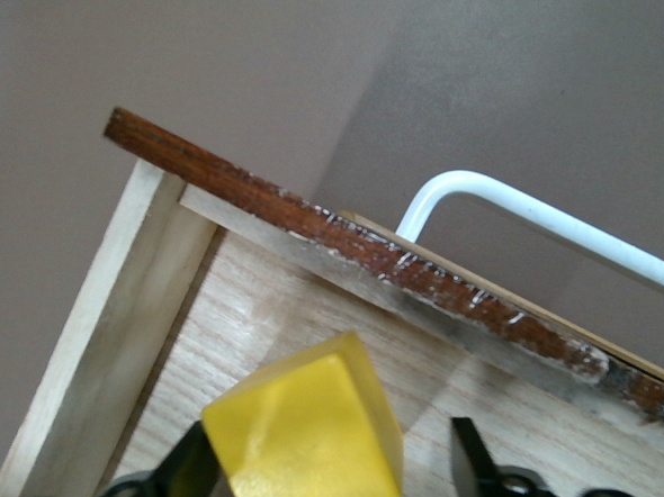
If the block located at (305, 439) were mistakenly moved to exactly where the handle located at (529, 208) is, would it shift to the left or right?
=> right
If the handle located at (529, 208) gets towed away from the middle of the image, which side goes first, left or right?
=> right
